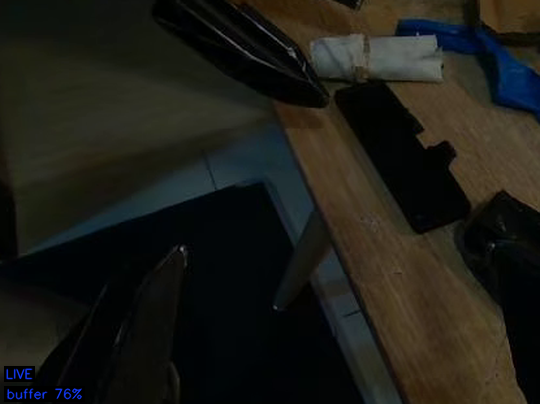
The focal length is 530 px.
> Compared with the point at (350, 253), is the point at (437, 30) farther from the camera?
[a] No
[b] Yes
[b]
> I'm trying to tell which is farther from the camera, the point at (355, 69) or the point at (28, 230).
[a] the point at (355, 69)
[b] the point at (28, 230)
[b]
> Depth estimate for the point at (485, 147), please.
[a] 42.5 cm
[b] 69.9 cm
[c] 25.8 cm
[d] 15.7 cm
[c]
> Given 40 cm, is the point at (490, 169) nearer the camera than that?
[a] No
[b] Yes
[b]
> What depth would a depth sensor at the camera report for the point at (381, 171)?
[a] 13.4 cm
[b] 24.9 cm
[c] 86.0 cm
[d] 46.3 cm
[b]
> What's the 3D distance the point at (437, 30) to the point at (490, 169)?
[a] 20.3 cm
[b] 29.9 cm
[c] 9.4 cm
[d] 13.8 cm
[c]
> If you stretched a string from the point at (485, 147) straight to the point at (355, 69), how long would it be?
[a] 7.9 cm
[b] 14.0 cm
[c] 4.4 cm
[a]
